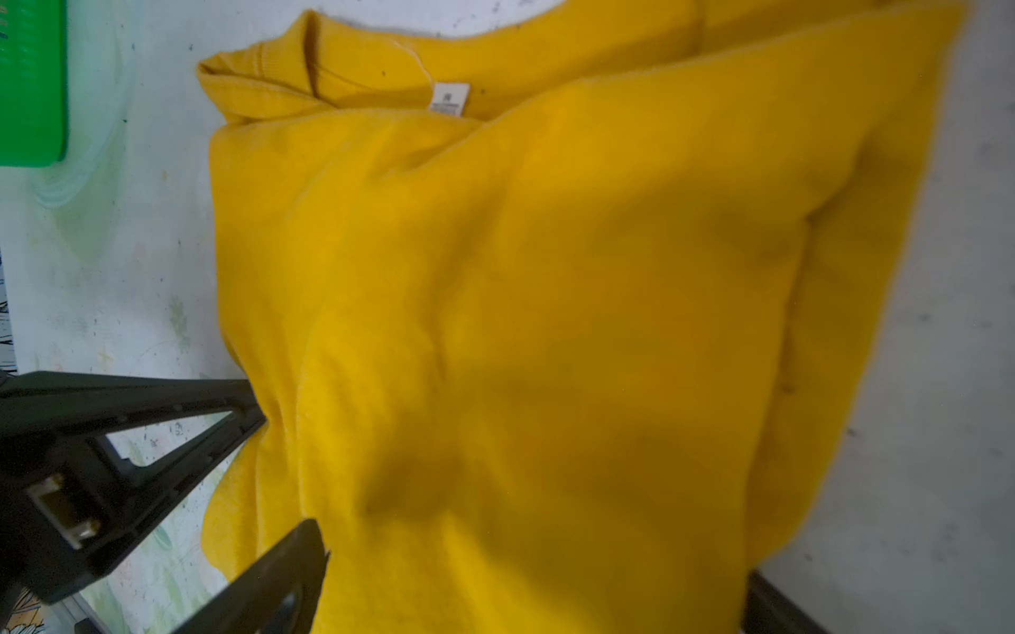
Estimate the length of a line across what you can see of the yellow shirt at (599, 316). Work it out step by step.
Real size ≈ 22.4 cm
Endpoints: (220, 318), (877, 315)
Size in the image = √((877 - 220)² + (318 - 315)²) = 657 px
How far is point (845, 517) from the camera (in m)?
0.08
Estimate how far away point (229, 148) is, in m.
0.15
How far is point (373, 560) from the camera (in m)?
0.10
